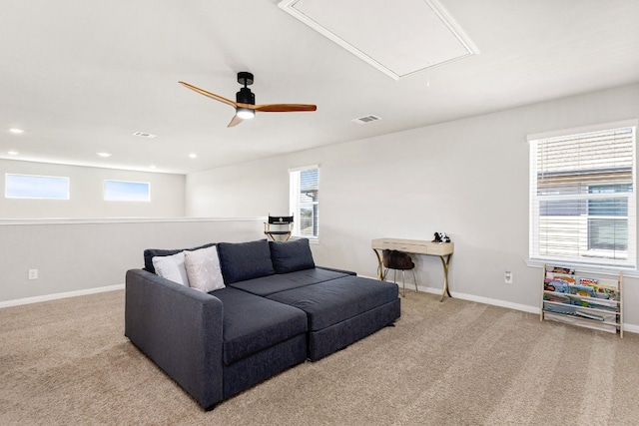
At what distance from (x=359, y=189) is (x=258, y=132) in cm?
196

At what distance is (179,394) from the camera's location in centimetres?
204

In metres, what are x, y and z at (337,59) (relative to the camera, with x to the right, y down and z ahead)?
(0.16, -1.31, 2.69)

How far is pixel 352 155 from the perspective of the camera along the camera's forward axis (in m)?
5.64

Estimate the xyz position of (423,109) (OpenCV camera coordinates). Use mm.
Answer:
(1303, -1297, 3943)

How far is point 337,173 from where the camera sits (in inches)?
231

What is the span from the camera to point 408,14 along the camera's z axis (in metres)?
2.03

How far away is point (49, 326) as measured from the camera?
317 cm

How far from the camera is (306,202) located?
656 centimetres

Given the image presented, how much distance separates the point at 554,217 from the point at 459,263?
48.4 inches

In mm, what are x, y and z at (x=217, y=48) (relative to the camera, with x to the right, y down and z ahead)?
(-810, -1304, 2498)

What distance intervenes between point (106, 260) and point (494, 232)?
541 cm

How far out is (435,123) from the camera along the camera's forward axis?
453 cm

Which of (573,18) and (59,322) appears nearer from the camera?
(573,18)

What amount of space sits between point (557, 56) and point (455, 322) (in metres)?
2.66

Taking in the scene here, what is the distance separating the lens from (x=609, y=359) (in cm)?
256

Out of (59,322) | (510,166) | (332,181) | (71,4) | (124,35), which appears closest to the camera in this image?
(71,4)

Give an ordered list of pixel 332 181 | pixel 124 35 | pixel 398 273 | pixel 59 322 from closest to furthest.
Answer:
pixel 124 35 < pixel 59 322 < pixel 398 273 < pixel 332 181

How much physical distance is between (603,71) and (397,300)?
291 centimetres

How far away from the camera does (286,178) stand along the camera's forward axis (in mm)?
6832

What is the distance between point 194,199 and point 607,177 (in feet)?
30.6

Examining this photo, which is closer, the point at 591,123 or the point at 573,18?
the point at 573,18

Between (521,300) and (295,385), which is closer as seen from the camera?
(295,385)
